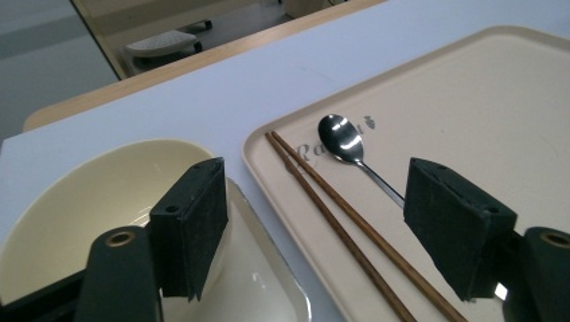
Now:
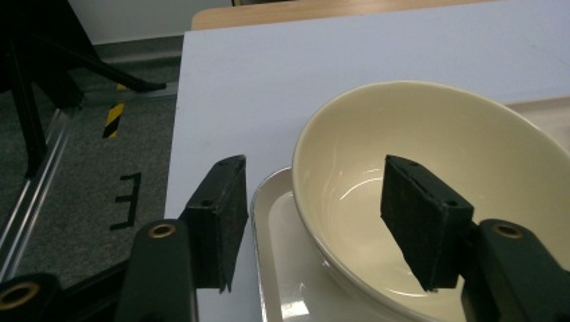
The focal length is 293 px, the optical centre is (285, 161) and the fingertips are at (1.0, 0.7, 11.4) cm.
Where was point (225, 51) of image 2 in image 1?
[44, 147]
